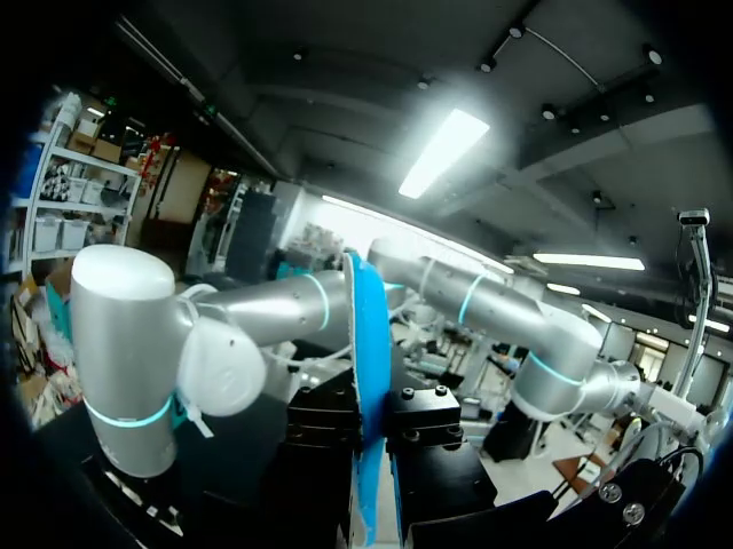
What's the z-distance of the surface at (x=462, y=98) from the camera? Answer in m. 1.69
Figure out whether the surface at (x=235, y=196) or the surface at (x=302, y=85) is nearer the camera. surface at (x=302, y=85)
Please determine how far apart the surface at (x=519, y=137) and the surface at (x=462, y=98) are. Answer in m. 0.70
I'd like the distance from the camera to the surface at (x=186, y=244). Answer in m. 3.59
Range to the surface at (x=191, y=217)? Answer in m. 3.54
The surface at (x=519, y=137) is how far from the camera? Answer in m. 1.79
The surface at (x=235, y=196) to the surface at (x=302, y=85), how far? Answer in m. 2.39
